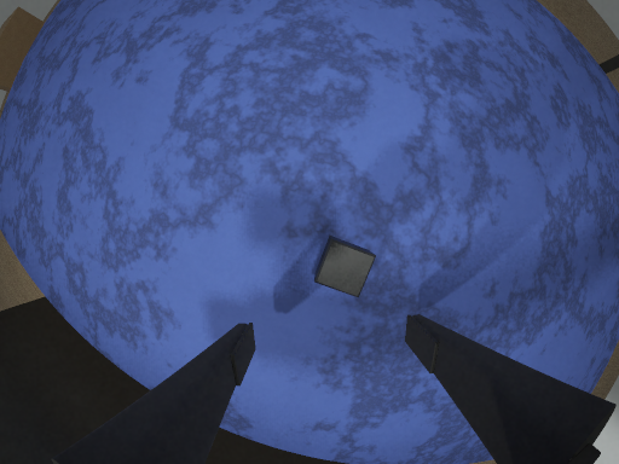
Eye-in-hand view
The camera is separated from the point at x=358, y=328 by 147 mm.
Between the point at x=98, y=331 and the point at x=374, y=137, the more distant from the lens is the point at x=98, y=331.
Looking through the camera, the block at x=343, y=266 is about 121 mm away.
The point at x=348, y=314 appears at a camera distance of 146 mm.
